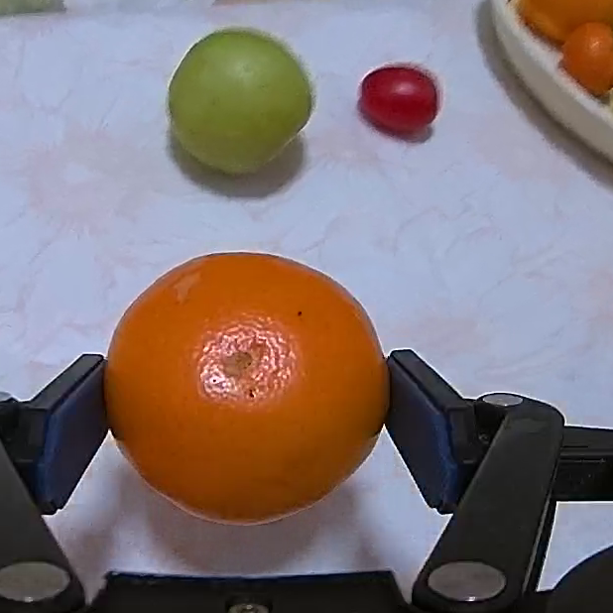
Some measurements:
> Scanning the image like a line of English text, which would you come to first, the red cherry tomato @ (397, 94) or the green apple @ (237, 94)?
the green apple
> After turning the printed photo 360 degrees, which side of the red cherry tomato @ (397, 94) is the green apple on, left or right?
left
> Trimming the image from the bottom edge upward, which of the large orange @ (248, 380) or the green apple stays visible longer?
the green apple
